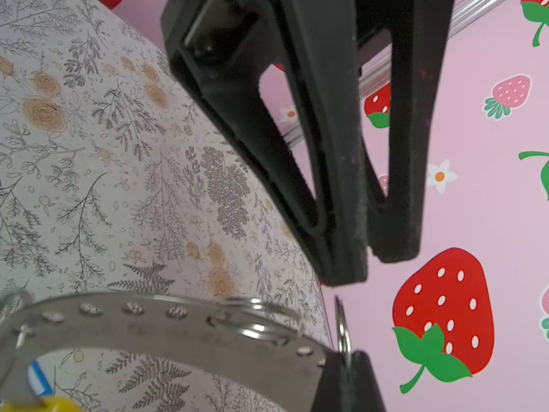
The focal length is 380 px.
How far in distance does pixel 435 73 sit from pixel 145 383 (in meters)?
0.385

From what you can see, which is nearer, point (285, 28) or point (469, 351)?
point (285, 28)

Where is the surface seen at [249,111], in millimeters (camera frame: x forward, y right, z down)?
(115, -7, -27)

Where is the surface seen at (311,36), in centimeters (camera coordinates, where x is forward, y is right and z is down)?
(7.7, 0.8, -3.3)

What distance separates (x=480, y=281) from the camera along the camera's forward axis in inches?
22.48

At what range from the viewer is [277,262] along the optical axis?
65.3 cm

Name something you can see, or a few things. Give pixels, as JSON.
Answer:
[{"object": "keyring", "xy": [164, 327]}]

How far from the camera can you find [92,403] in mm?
357

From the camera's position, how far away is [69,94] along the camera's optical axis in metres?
0.480

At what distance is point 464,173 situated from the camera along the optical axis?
64.1 cm

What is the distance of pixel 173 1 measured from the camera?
121 millimetres

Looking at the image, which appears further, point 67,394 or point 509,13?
point 509,13

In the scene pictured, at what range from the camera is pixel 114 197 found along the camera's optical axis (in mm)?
462

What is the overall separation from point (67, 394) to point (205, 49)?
323 mm

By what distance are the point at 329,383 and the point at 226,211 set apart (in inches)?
20.85

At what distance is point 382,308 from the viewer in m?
0.666

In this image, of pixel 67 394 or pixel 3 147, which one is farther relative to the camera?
pixel 3 147

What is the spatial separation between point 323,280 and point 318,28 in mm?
57
